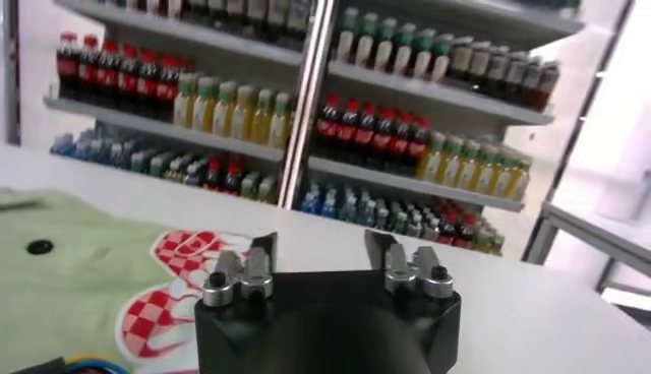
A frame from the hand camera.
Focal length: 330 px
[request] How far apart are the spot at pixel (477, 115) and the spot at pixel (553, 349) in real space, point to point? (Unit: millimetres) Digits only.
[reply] 1454
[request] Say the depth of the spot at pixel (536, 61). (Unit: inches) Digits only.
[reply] 49.2
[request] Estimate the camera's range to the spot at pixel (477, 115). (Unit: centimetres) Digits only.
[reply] 158.1
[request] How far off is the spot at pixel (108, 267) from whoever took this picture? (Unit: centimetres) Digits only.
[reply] 26.8
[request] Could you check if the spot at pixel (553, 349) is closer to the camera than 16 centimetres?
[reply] No
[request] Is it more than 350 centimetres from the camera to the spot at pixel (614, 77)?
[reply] No
